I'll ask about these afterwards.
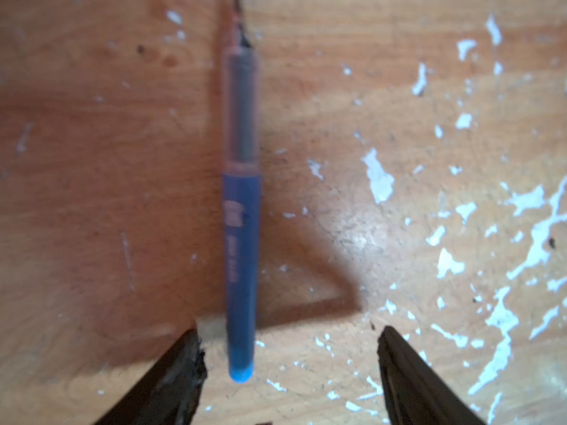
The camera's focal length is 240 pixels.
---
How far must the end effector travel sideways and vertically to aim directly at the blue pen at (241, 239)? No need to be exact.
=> left by 0.01m, up by 0.04m
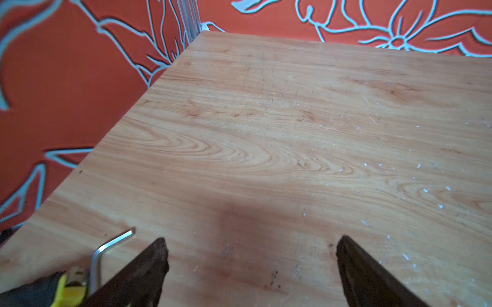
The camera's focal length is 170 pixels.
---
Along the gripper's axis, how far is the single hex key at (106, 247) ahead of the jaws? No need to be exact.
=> 0.05m
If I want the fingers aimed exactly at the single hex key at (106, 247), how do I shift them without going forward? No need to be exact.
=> left by 0.14m, down by 0.07m
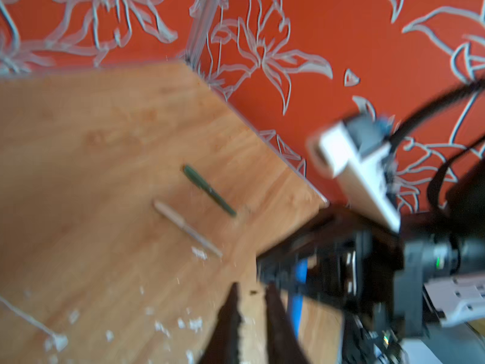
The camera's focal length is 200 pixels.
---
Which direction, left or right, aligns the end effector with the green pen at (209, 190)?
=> left
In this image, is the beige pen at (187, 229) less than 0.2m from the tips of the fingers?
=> no
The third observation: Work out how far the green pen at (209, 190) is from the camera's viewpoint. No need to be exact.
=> 0.41m
